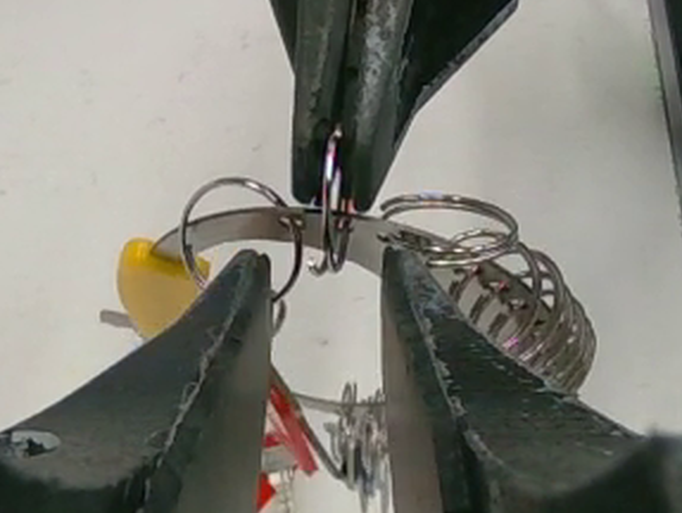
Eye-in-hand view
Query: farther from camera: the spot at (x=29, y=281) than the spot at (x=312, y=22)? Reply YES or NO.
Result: YES
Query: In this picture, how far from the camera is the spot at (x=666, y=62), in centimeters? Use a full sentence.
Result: Judging by eye, the spot at (x=666, y=62) is 53.0 cm from the camera.
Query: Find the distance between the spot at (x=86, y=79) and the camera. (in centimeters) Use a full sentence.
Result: In this image, the depth of the spot at (x=86, y=79) is roughly 63.3 cm.
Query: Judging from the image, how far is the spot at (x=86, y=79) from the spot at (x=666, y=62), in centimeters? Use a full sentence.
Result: A straight line from the spot at (x=86, y=79) to the spot at (x=666, y=62) would be 37.8 cm long.
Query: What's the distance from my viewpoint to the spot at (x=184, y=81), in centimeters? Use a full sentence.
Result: In camera coordinates, the spot at (x=184, y=81) has a depth of 61.0 cm.
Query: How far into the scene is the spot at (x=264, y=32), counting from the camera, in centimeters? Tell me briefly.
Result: The spot at (x=264, y=32) is at a depth of 61.6 cm.
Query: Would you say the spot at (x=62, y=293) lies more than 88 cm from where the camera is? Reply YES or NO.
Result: NO
